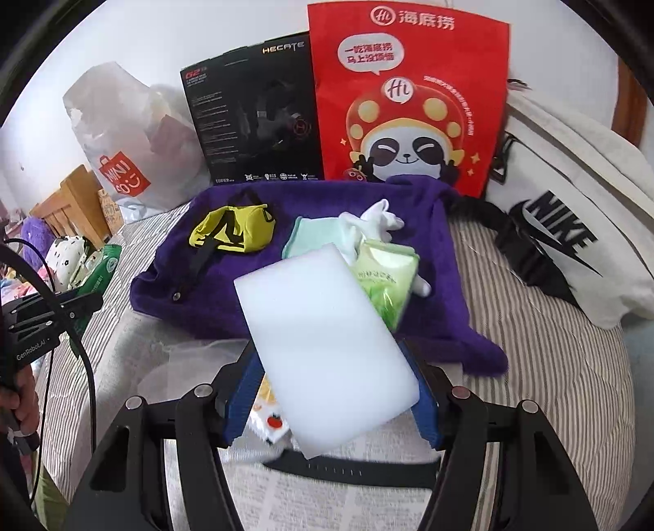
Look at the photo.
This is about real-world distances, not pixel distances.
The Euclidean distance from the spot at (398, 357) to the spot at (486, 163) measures 293mm.
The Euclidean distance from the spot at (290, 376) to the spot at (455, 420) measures 60mm.
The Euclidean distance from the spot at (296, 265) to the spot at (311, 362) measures 42mm.
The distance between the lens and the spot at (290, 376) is 86mm.
